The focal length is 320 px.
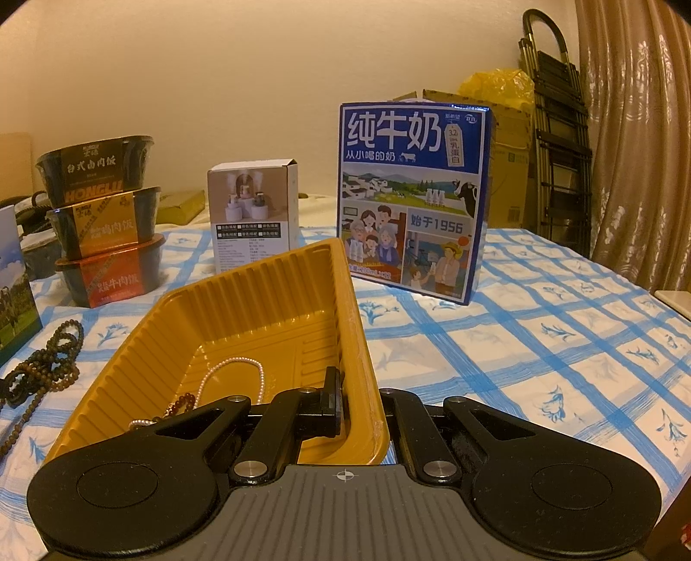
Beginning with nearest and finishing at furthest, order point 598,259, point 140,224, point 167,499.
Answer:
point 167,499, point 140,224, point 598,259

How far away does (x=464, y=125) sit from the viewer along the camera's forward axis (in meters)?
0.355

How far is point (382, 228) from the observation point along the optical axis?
475 mm

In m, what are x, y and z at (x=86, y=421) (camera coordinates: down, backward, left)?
(0.080, -0.148, 0.168)

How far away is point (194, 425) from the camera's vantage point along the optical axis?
72 mm

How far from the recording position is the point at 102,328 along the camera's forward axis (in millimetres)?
354

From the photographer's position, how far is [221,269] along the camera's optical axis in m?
0.522

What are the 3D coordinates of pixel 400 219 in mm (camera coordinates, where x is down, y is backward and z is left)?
(-115, -454, -80)

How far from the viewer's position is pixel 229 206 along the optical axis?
477mm

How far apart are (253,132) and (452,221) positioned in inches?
40.91

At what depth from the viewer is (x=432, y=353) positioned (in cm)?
33.5

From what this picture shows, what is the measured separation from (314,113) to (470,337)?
45.06 inches

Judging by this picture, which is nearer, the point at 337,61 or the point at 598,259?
the point at 337,61

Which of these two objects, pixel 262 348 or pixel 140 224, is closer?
pixel 262 348

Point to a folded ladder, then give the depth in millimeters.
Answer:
(557, 151), 1237 millimeters

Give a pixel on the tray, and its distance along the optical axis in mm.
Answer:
(259, 311), 332 mm

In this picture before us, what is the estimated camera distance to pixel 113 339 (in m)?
0.335

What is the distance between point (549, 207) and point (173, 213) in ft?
5.249

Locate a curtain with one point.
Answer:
[639, 151]

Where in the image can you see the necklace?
[48, 367]

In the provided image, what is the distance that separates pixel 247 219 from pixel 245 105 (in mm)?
901
